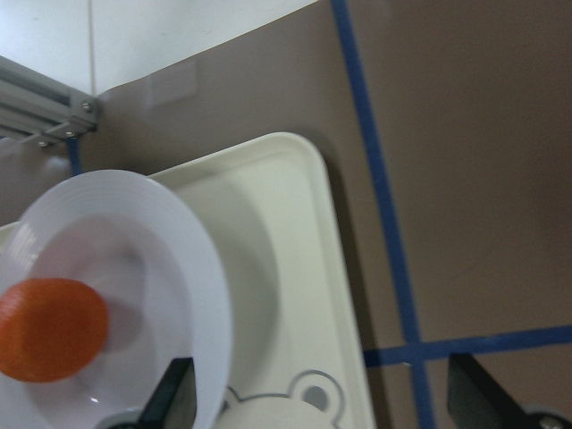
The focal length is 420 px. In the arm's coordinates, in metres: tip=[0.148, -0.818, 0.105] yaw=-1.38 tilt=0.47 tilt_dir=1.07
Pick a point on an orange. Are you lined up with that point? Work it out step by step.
Orange: at (54, 321)
Spot straight below the gripper: (367, 336)
Gap right in the picture ≈ -0.198 m
Gap up in the picture ≈ 0.011 m
Picture right, in the arm's axes = (cos(yaw), sin(yaw)) = (cos(-1.38), sin(-1.38)) = (0.190, -0.982)
Picture up, in the arm's axes = (-sin(yaw), cos(yaw)) = (0.982, 0.190)
Move = gap right × picture right + gap up × picture up = -0.198 × (0.190, -0.982) + 0.011 × (0.982, 0.190) = (-0.027, 0.197) m
New position = tip + move = (0.148, -0.818) + (-0.027, 0.197) = (0.121, -0.621) m
Distance to move = √((-0.027)² + 0.197²) = 0.199 m
Lined up (within 0.02 m)? 0.199 ≥ 0.02, so no
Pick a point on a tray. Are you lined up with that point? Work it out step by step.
Tray: at (259, 196)
Spot straight below the gripper: (367, 336)
Gap right in the picture ≈ -0.067 m
Gap up in the picture ≈ 0.091 m
Picture right, in the arm's axes = (cos(yaw), sin(yaw)) = (cos(-1.38), sin(-1.38)) = (0.190, -0.982)
Picture up, in the arm's axes = (-sin(yaw), cos(yaw)) = (0.982, 0.190)
Move = gap right × picture right + gap up × picture up = -0.067 × (0.190, -0.982) + 0.091 × (0.982, 0.190) = (0.077, 0.083) m
New position = tip + move = (0.148, -0.818) + (0.077, 0.083) = (0.225, -0.735) m
Distance to move = √(0.077² + 0.083²) = 0.113 m
Lined up (within 0.02 m)? 0.113 ≥ 0.02, so no
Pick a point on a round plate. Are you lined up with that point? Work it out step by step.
Round plate: at (110, 230)
Spot straight below the gripper: (367, 336)
Gap right in the picture ≈ -0.179 m
Gap up in the picture ≈ 0.073 m
Picture right, in the arm's axes = (cos(yaw), sin(yaw)) = (cos(-1.38), sin(-1.38)) = (0.190, -0.982)
Picture up, in the arm's axes = (-sin(yaw), cos(yaw)) = (0.982, 0.190)
Move = gap right × picture right + gap up × picture up = -0.179 × (0.190, -0.982) + 0.073 × (0.982, 0.190) = (0.038, 0.190) m
New position = tip + move = (0.148, -0.818) + (0.038, 0.190) = (0.186, -0.628) m
Distance to move = √(0.038² + 0.190²) = 0.194 m
Lined up (within 0.02 m)? 0.194 ≥ 0.02, so no
